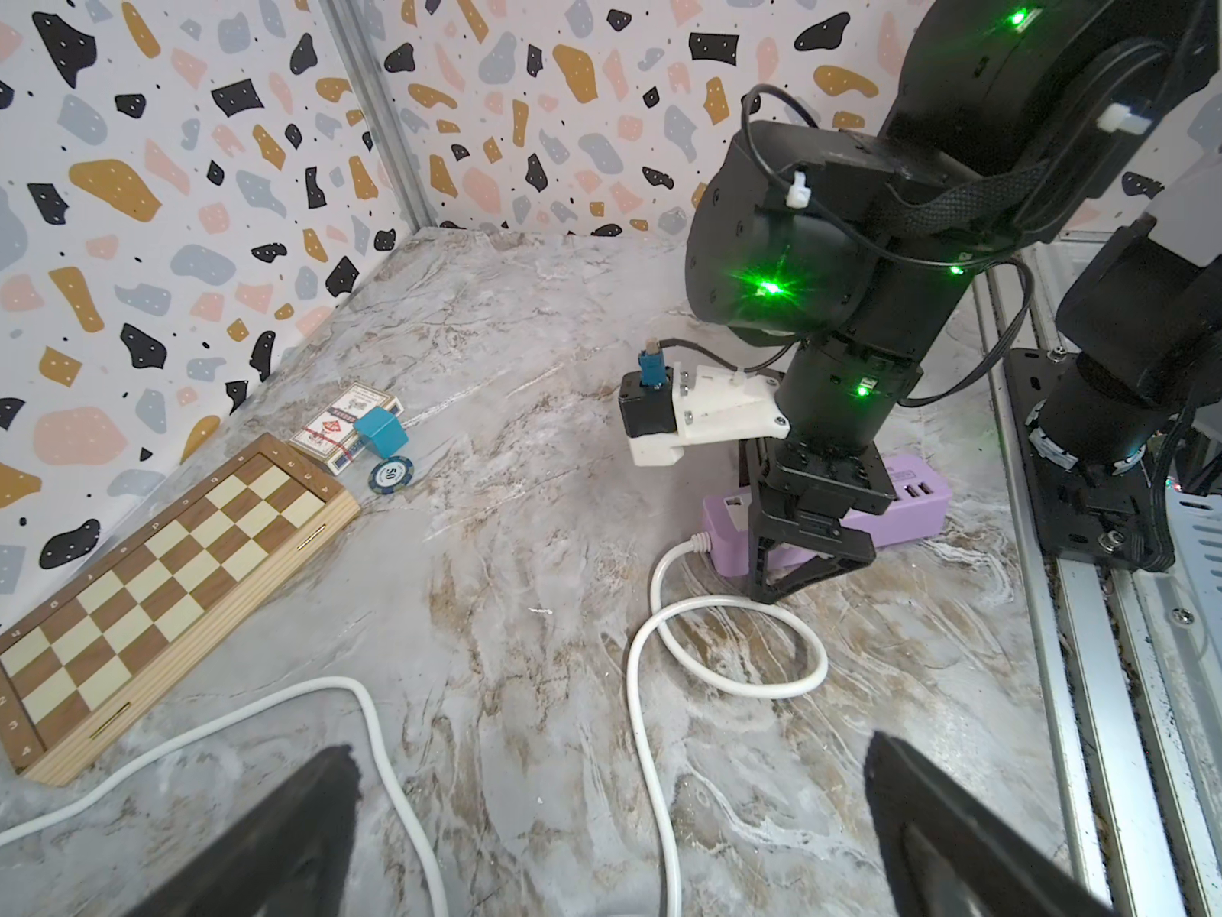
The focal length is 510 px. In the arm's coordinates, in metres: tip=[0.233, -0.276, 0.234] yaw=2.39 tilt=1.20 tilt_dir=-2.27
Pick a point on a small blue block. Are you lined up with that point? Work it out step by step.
Small blue block: pixel (380, 432)
Where the gripper would land if lowered straight down: (667, 894)
Error right in the image ≈ -0.232 m
Error up in the image ≈ 0.305 m
Image right, in the arm's axes = (cos(yaw), sin(yaw)) = (cos(2.39), sin(2.39)) = (-0.731, 0.683)
Image up, in the arm's axes = (-sin(yaw), cos(yaw)) = (-0.683, -0.731)
Move = error right * image right + error up * image up = -0.232 * (-0.731, 0.683) + 0.305 * (-0.683, -0.731) = (-0.039, -0.381) m
Target = tip + move = (0.233, -0.276) + (-0.039, -0.381) = (0.194, -0.657) m
Distance to move = sqrt((-0.039)^2 + (-0.381)^2) = 0.383 m
Lined up (within 0.02 m)? 0.383 >= 0.02, so no
